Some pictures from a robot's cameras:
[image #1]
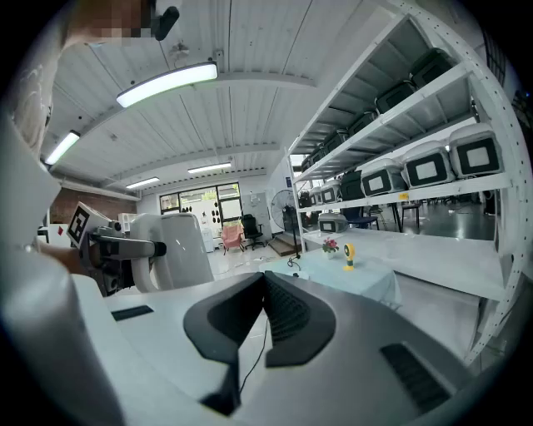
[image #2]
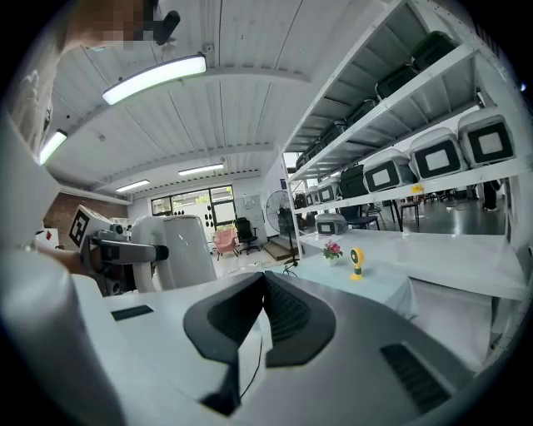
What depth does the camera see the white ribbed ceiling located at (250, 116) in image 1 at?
From the lens, the white ribbed ceiling located at (250, 116) in image 1 is about 2.17 metres away.
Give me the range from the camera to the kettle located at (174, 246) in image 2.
The kettle located at (174, 246) in image 2 is at a depth of 0.22 metres.
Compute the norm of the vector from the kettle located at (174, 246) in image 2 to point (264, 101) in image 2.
Taking depth into account, the kettle located at (174, 246) in image 2 and point (264, 101) in image 2 are 2.58 metres apart.
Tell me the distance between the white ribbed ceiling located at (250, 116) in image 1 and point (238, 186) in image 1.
Measured in 3D, the distance from the white ribbed ceiling located at (250, 116) in image 1 to point (238, 186) in image 1 is 3.02 metres.
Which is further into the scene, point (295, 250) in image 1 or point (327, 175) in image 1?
Of the two, point (295, 250) in image 1 and point (327, 175) in image 1, the farther is point (295, 250) in image 1.
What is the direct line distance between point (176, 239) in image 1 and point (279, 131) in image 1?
The distance from point (176, 239) in image 1 to point (279, 131) in image 1 is 3.30 metres.
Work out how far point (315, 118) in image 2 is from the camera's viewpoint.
The z-distance from the camera to point (315, 118) in image 2 is 1.04 metres.
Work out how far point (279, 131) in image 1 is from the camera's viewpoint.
In camera coordinates, point (279, 131) in image 1 has a depth of 2.78 metres.
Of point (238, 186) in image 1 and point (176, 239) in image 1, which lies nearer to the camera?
Between point (238, 186) in image 1 and point (176, 239) in image 1, the one more in the foreground is point (176, 239) in image 1.
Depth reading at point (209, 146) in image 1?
The distance between the camera and point (209, 146) in image 1 comes out to 2.87 metres.
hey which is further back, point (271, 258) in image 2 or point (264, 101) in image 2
Depth comparison of point (271, 258) in image 2 and point (264, 101) in image 2: the farther is point (271, 258) in image 2.
